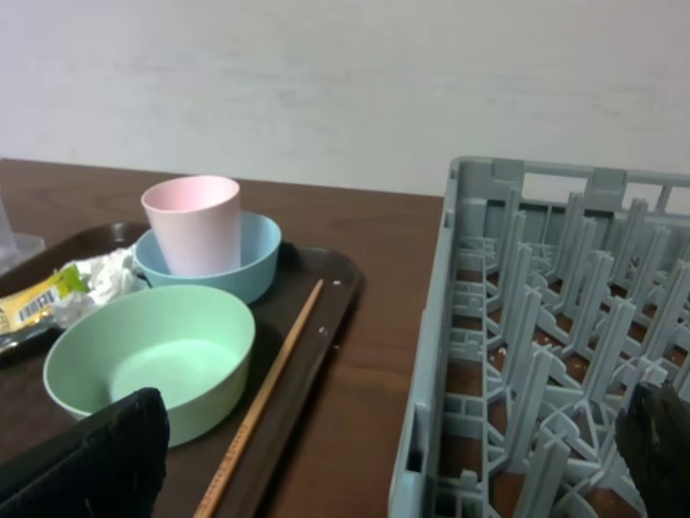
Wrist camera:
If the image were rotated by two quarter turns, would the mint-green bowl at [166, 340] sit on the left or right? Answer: right
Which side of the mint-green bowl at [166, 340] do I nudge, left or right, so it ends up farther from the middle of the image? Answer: right
